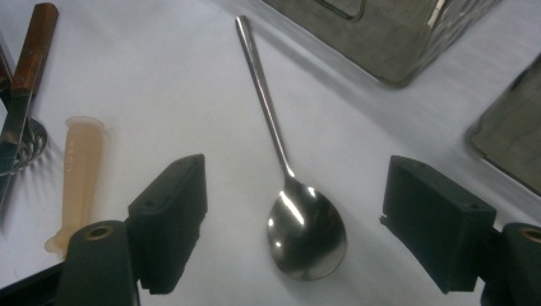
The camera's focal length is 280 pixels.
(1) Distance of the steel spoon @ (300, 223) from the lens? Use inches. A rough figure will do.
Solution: Roughly 5 inches.
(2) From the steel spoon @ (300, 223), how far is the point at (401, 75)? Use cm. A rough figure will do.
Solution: Roughly 10 centimetres.
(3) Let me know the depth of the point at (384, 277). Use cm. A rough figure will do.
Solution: Roughly 13 centimetres.
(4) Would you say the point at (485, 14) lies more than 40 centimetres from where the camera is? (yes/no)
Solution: No.
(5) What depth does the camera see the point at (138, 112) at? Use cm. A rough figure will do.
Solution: Roughly 19 centimetres.
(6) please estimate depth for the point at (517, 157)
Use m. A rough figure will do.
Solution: Roughly 0.12 metres.
